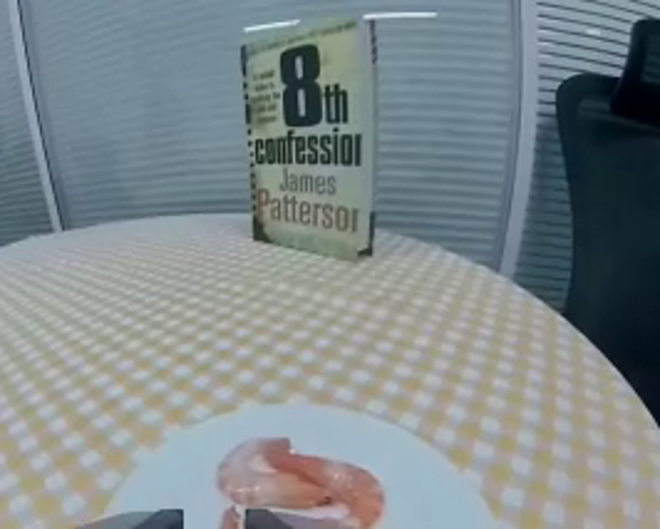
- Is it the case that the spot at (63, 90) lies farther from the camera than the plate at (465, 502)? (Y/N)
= Y
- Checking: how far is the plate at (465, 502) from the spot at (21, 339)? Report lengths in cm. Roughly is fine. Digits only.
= 34
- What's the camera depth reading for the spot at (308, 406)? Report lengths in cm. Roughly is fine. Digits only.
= 18
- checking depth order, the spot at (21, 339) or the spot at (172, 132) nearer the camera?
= spot at (21, 339)
